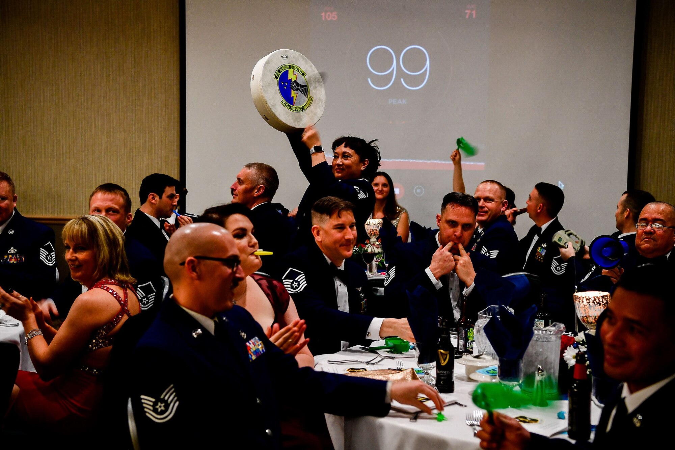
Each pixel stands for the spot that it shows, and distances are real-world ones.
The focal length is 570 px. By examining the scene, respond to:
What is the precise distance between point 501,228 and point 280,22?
321 cm

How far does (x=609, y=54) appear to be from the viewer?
5758 mm

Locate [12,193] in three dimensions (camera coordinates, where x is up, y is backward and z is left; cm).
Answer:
(23, -413, 237)

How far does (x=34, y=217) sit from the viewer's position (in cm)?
607

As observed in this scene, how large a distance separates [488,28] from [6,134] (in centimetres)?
520

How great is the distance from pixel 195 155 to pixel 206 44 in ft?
3.75

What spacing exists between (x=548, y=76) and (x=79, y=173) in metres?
5.02

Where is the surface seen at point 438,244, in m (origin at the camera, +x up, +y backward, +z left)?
(-0.12, -3.46, -0.61)

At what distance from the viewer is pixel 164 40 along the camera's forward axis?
595 cm

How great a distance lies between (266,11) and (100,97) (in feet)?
6.51

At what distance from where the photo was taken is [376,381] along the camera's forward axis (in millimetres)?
1875

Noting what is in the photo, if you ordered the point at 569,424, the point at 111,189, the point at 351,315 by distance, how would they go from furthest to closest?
1. the point at 111,189
2. the point at 351,315
3. the point at 569,424

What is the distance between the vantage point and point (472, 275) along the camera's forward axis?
9.96ft

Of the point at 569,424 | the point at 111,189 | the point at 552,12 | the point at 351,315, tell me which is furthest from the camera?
the point at 552,12

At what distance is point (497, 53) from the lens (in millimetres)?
5789

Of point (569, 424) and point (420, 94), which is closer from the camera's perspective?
point (569, 424)

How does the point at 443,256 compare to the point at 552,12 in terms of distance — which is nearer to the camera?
the point at 443,256

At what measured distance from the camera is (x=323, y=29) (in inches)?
230

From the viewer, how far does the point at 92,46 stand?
5980 mm

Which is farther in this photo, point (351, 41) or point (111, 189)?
point (351, 41)

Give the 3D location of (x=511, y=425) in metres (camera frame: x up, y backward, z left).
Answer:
(-0.52, -1.48, -0.45)

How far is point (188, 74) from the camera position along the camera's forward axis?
588 centimetres

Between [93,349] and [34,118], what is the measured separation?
4598 millimetres
